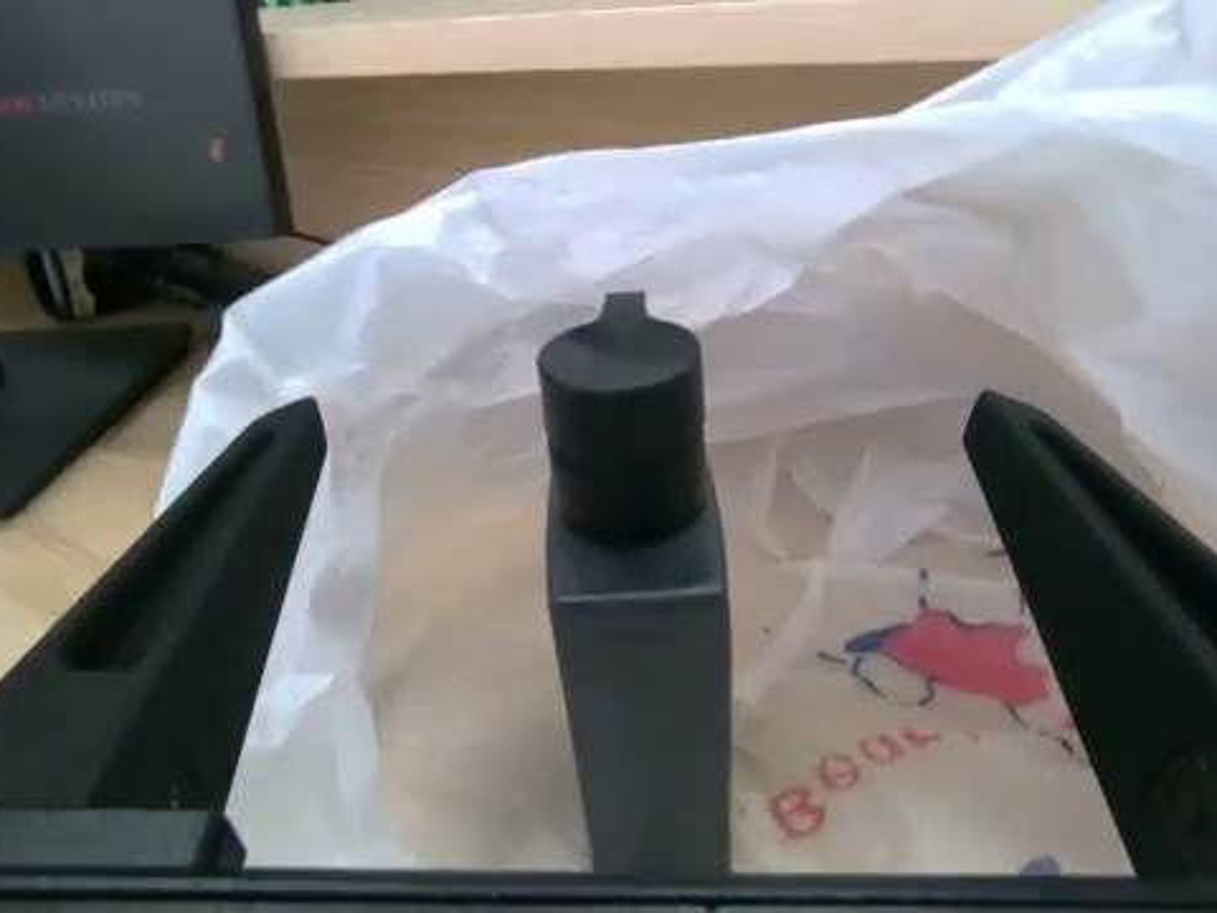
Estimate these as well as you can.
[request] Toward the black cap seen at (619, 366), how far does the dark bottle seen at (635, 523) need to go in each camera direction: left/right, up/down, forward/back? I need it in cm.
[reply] 0.3 centimeters to the left, 2.8 centimeters up, 0.6 centimeters back
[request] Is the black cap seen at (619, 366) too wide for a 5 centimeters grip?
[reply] no
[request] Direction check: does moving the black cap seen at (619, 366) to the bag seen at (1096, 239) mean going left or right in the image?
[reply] right
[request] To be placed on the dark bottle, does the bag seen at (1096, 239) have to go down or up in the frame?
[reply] down
